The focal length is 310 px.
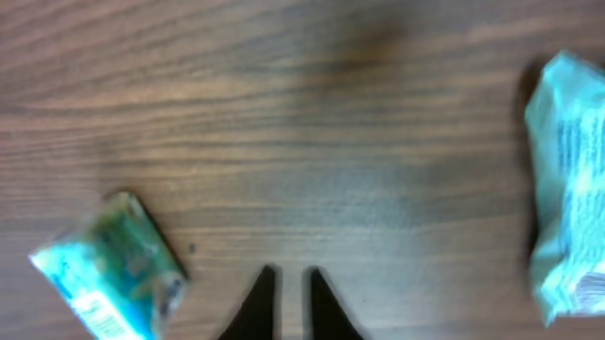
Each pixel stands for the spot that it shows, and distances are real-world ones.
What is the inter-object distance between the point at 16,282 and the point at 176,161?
196 millimetres

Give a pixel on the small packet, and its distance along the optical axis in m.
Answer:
(113, 269), 0.149 m

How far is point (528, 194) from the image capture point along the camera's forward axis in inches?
5.49

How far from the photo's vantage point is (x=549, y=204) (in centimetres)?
12.6

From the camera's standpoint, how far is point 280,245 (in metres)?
0.177

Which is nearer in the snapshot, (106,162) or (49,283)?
(106,162)

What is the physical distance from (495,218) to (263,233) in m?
0.120

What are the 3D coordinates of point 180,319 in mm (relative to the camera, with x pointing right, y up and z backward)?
(-89, -112, -225)

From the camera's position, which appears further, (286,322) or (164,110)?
(286,322)

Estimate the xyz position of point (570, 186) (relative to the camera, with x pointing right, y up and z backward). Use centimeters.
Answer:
(10.0, -0.7, -11.2)

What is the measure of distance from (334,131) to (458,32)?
62 mm

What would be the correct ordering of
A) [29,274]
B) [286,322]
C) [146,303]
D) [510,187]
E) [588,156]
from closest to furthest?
[588,156], [510,187], [146,303], [286,322], [29,274]

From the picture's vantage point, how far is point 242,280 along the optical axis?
0.195m

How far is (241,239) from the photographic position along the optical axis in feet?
0.590

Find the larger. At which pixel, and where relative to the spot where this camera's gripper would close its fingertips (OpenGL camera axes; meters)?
(567, 179), offset (0.099, 0.031, -0.017)

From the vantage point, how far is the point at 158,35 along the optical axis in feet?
0.439

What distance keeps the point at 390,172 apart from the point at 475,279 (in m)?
0.081

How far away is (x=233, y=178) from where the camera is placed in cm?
16.1

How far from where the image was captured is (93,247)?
14.2 centimetres
